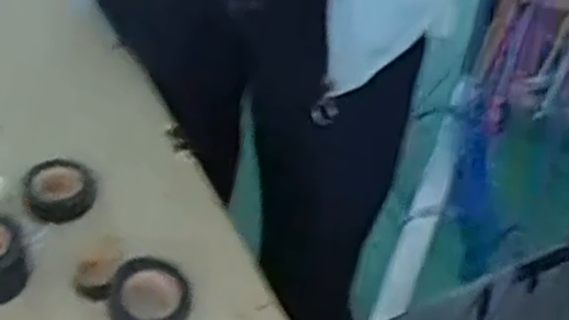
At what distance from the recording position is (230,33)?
766 mm

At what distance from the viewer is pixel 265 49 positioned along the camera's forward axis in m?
0.770

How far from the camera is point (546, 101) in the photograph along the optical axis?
1.041 meters

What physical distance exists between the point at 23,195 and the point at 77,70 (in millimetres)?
170

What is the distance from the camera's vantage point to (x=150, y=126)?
756 mm

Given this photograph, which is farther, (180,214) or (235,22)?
(235,22)

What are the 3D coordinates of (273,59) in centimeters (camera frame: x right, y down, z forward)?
(-1.0, -9.0, 77.7)

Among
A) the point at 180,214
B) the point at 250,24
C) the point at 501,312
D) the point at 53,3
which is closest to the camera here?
the point at 180,214

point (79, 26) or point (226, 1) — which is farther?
point (79, 26)

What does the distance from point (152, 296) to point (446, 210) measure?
2.440 ft

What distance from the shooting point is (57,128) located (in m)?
0.737

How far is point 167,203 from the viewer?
0.685 metres

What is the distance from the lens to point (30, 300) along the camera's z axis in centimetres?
61.1

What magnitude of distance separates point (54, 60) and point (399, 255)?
73.6 cm

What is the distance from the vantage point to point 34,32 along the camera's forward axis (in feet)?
2.706

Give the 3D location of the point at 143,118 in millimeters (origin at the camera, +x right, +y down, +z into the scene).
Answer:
(-125, -36, 760)

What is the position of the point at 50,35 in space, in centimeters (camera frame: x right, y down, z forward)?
(-22.2, -11.8, 81.0)

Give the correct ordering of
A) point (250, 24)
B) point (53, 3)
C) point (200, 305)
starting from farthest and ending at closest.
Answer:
point (53, 3)
point (250, 24)
point (200, 305)

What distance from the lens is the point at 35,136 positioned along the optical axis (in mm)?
736

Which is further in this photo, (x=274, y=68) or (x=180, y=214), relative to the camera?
(x=274, y=68)

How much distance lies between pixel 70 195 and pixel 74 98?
0.126 meters

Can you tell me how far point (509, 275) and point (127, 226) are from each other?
51.7cm

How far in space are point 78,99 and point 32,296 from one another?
21.0 centimetres
